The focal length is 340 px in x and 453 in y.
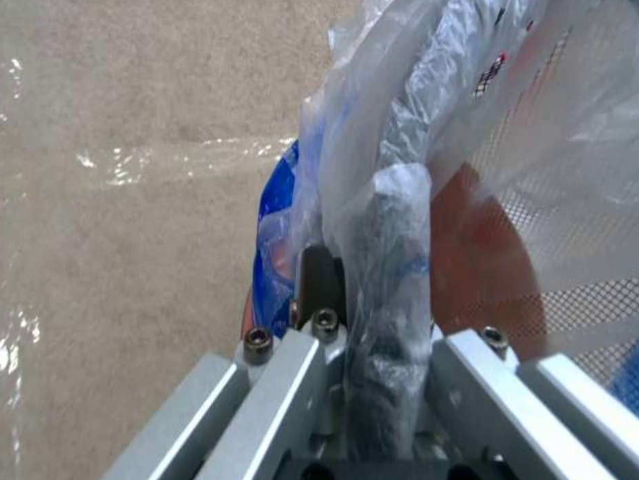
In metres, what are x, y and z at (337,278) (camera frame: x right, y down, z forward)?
(0.006, 0.010, 0.112)

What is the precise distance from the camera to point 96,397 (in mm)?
346

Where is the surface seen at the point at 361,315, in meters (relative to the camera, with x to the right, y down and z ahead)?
(0.012, 0.016, 0.093)

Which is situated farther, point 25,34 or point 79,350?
point 25,34

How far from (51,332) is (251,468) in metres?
0.395

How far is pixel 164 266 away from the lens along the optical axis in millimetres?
403

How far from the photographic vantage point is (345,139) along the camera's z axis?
0.113m

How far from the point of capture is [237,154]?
1.563 ft

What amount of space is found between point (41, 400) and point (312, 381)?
380 millimetres

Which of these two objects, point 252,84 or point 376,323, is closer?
point 376,323

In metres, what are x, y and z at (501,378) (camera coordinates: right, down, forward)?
(0.040, 0.023, 0.074)

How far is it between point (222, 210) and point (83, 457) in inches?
9.70

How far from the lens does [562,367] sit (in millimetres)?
78

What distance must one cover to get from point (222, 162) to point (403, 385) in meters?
0.423

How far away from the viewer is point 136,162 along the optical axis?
1.398 feet

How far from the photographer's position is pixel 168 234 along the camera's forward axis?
16.31 inches

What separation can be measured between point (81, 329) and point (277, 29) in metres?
0.434

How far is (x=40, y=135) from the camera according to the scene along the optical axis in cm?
39.9

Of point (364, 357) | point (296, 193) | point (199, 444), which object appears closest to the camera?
point (199, 444)

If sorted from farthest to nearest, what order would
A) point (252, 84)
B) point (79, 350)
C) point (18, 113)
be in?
1. point (252, 84)
2. point (18, 113)
3. point (79, 350)

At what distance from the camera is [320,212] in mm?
141

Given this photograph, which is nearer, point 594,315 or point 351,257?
point 351,257
